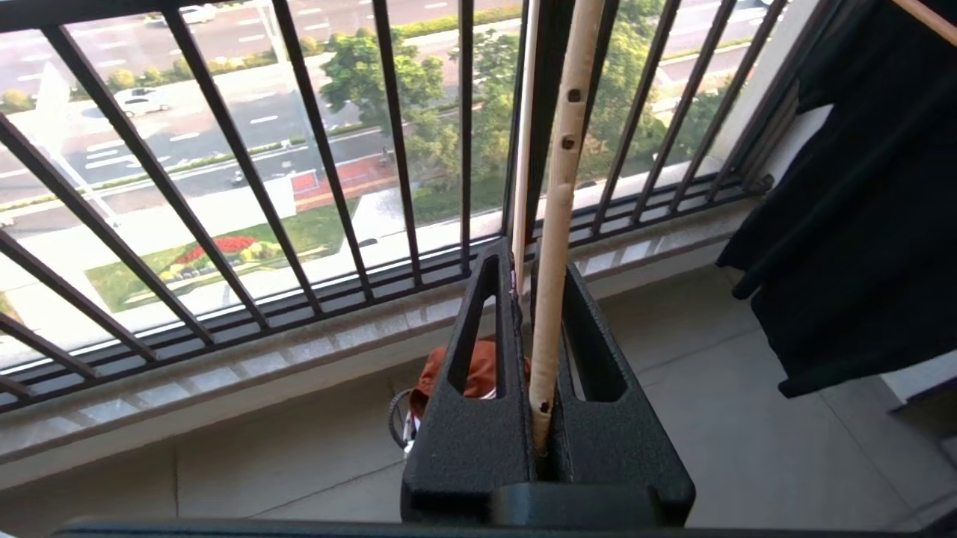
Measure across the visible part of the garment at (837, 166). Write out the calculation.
Real size ≈ 59.3 cm
Endpoints: (837, 32), (837, 382)
Size in pixels = 382 − 32 = 350 px
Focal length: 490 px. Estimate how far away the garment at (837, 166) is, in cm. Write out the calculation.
Distance = focal length × real size / size in pixels = 490 × 59.3 / 350 = 83.0 cm
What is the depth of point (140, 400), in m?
1.123
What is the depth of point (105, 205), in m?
0.784
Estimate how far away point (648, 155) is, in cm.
122.2
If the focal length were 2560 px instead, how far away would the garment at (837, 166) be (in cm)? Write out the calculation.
Distance = focal length × real size / size in pixels = 2560 × 59.3 / 350 = 433.7 cm
